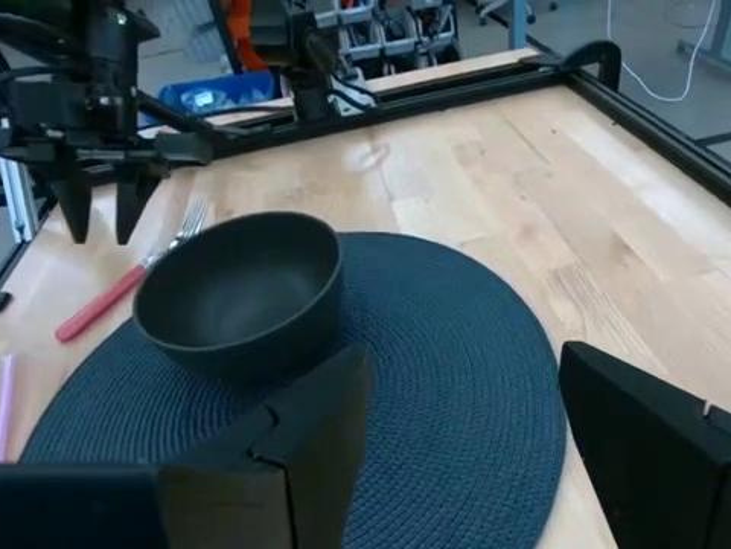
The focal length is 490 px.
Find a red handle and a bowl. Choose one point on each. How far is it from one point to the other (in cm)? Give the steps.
Red handle: pixel (73, 327), depth ≈ 44.0 cm
Bowl: pixel (236, 304), depth ≈ 40.3 cm
Gap in the image plane ≈ 16.3 cm
Depth gap = 44.0 - 40.3 = 3.7 cm
Straight-line distance = √(gap in the image plane² + depth gap²) = √(16.3² + 3.7²) = 16.7 cm
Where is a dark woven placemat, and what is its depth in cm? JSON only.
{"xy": [466, 424], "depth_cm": 31.7}
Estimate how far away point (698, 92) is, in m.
2.60
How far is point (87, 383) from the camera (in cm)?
38.9
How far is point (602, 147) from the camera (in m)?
0.57
